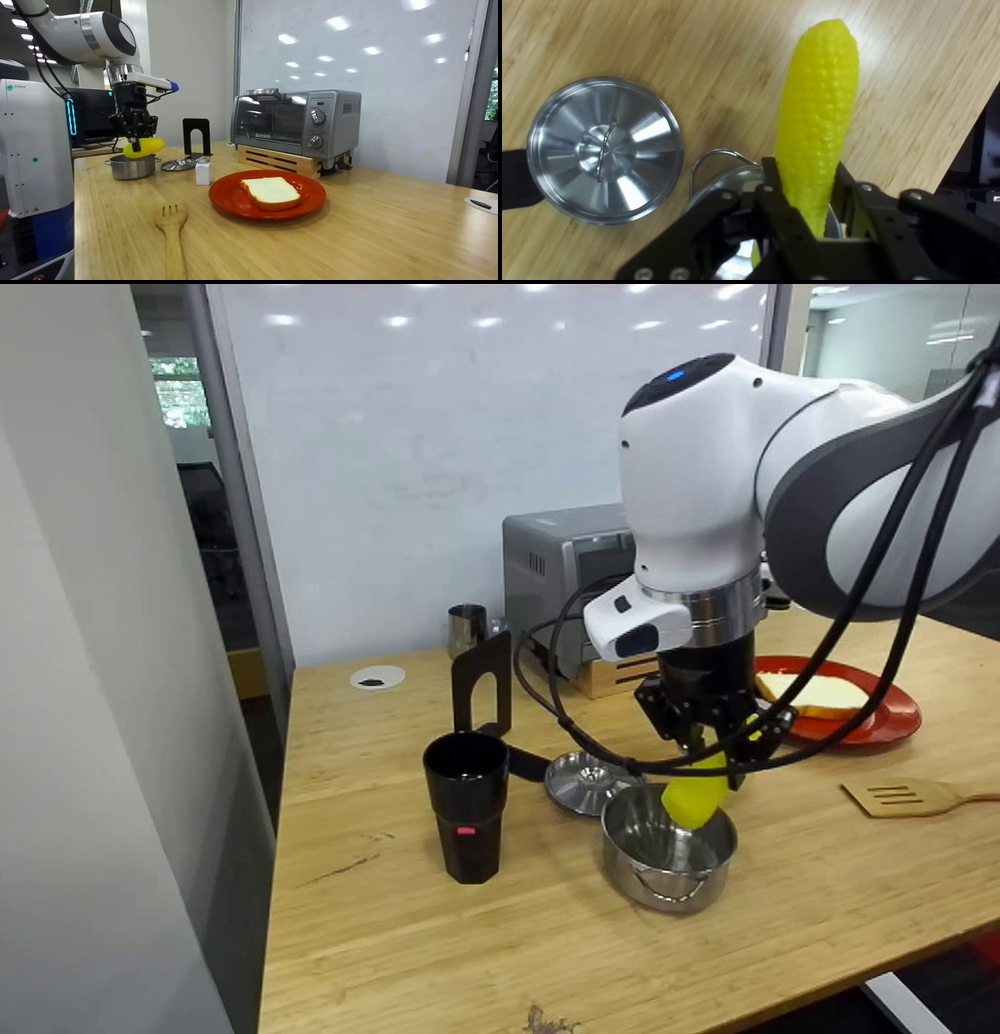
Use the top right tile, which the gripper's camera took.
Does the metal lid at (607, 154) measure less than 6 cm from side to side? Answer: no
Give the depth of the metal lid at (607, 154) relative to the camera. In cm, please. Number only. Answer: 23.6
